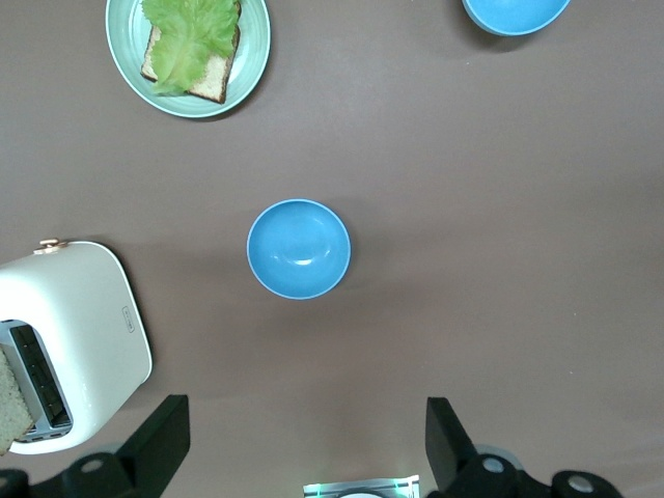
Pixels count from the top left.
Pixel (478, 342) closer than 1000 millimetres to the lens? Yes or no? yes
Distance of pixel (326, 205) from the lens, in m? 0.561 metres
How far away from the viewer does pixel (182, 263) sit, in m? 0.580 metres
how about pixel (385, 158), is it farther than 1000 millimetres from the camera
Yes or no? no
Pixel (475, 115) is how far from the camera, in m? 0.533 metres
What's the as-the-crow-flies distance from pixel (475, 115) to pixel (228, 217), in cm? 36.3 centimetres
